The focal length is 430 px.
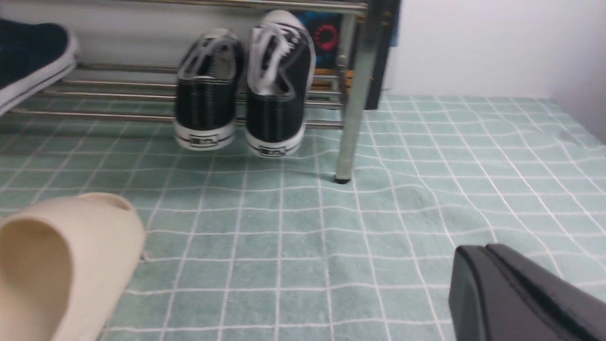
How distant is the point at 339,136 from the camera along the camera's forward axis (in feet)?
2.134

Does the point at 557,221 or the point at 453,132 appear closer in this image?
the point at 557,221

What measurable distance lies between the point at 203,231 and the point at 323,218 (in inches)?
5.31

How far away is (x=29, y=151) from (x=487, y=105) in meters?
0.734

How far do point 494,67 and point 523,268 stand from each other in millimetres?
769

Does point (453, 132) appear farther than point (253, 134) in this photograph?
Yes

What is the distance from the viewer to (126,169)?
571mm

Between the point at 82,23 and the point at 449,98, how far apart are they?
2.143ft

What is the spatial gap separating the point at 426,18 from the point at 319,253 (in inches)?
19.06

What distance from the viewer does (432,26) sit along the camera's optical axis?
29.05 inches

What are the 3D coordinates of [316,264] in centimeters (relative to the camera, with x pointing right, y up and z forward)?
(0.5, -8.9, 43.8)

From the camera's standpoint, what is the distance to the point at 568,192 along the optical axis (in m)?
0.557

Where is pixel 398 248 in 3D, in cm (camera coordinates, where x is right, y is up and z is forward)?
(9.3, -7.6, 46.1)

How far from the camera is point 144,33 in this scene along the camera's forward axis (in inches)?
29.03

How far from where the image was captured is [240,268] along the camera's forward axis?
431mm

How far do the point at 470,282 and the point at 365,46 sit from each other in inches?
15.60

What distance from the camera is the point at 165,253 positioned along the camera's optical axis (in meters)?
0.443

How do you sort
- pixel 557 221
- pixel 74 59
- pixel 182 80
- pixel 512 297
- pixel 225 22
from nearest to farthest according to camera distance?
pixel 512 297
pixel 182 80
pixel 557 221
pixel 74 59
pixel 225 22

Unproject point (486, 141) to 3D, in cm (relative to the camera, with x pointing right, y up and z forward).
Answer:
(26.9, 5.7, 66.4)

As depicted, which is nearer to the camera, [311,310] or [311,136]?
[311,310]

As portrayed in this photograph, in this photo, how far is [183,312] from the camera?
38.5cm

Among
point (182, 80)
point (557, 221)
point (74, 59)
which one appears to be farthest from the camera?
point (74, 59)

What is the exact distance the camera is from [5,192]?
1.712ft
